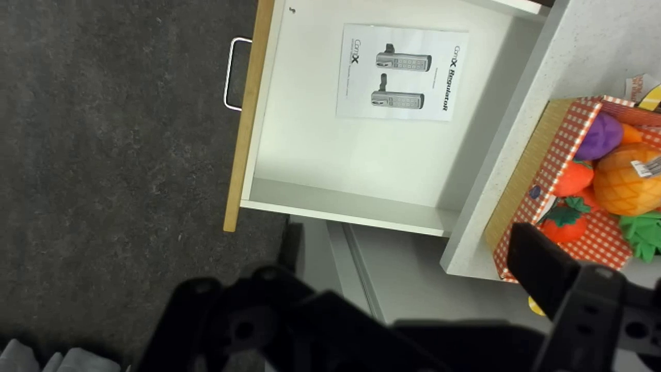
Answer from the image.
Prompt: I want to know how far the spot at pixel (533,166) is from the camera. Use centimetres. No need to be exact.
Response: 52 cm

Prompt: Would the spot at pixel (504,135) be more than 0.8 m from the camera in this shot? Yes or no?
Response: No

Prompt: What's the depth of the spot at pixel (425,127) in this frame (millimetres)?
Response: 683 mm

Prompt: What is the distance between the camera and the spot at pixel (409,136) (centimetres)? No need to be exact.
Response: 69 cm

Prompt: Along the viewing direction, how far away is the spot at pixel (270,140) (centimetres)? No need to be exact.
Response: 66 cm

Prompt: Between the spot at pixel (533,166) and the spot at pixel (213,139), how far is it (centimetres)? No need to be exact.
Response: 116 cm

